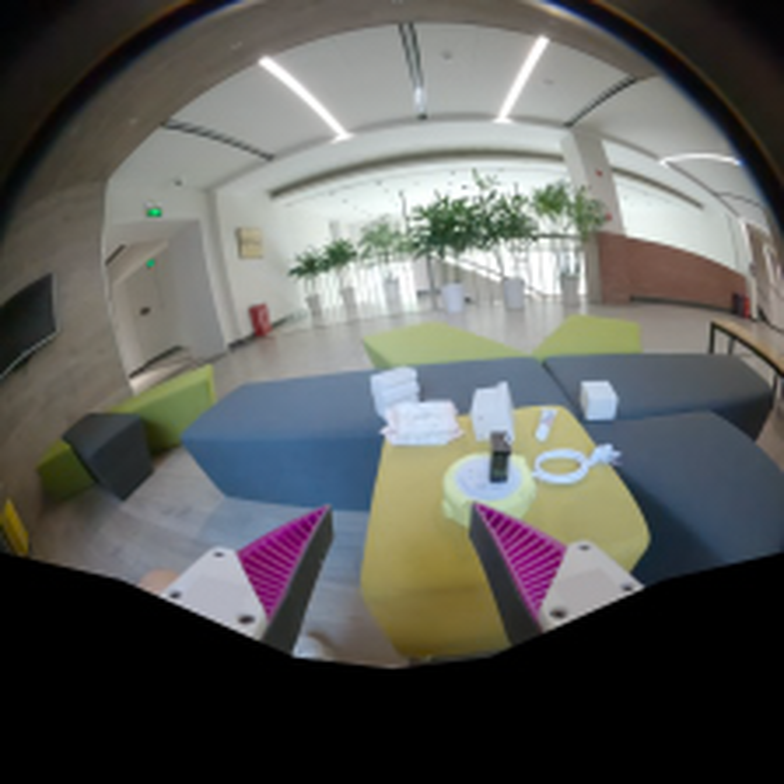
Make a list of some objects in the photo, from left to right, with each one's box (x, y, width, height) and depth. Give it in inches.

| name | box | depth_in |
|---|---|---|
| green ottoman | [108, 364, 109, 88] | 59.3 |
| blue ottoman | [182, 357, 388, 154] | 31.6 |
| red fire extinguisher box | [248, 304, 25, 32] | 193.7 |
| potted green plant | [287, 248, 39, 67] | 228.5 |
| potted green plant | [322, 238, 35, 70] | 222.0 |
| potted green plant | [357, 217, 49, 91] | 213.9 |
| green ottoman | [364, 322, 161, 49] | 56.2 |
| white tissue pack | [371, 368, 49, 48] | 31.1 |
| white tissue pack | [382, 399, 80, 45] | 23.8 |
| potted green plant | [410, 192, 66, 120] | 139.7 |
| white paper box | [469, 382, 45, 59] | 21.2 |
| small black box | [490, 430, 21, 53] | 14.4 |
| green ottoman | [532, 315, 108, 45] | 48.1 |
| coiled white cable | [532, 444, 88, 39] | 16.6 |
| potted green plant | [532, 182, 74, 122] | 130.9 |
| white cube box | [581, 382, 39, 38] | 23.6 |

